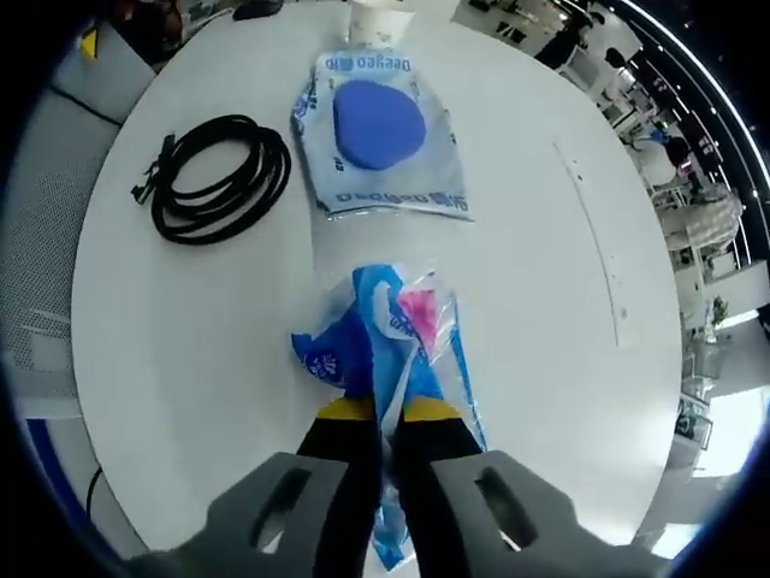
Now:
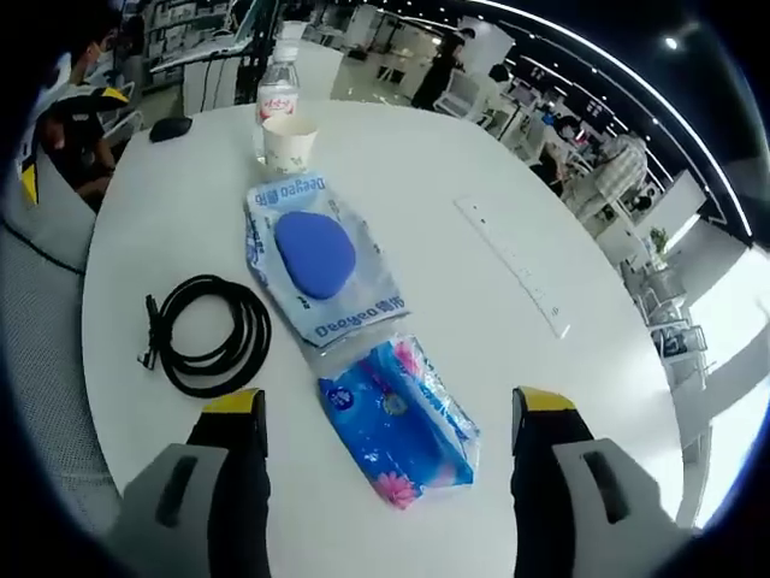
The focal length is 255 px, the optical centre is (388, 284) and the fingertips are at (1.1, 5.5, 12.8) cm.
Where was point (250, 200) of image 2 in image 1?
[320, 63]
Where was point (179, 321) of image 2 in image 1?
[190, 162]
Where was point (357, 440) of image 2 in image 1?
[319, 349]
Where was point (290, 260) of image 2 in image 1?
[342, 122]
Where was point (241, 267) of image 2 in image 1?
[283, 119]
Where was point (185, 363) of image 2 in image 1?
[176, 200]
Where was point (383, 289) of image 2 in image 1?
[445, 182]
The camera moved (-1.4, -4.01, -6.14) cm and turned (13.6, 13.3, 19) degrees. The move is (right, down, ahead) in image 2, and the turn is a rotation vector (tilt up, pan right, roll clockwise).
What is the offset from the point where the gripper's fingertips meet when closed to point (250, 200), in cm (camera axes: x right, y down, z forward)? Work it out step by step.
Match in image 1: (320, 63)
Lens distortion: too large to triangulate
Depth by eye ≈ 25.3 cm
Right of the camera ≈ -16.0 cm
Down from the camera ≈ -9.7 cm
From the fingertips = (right, down, depth) - fingertips = (-16.0, -9.7, 25.3) - (1.1, 5.5, 12.8) = (-17.1, -15.2, 12.5) cm
Would the fingertips close on that exact spot? no
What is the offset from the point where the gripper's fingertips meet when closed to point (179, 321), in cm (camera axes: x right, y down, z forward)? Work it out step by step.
Match in image 1: (190, 162)
Lens distortion: too large to triangulate
Depth by eye ≈ 17.1 cm
Right of the camera ≈ -18.9 cm
Down from the camera ≈ 3.3 cm
From the fingertips = (right, down, depth) - fingertips = (-18.9, 3.3, 17.1) - (1.1, 5.5, 12.8) = (-20.0, -2.2, 4.3) cm
Would the fingertips close on that exact spot? no
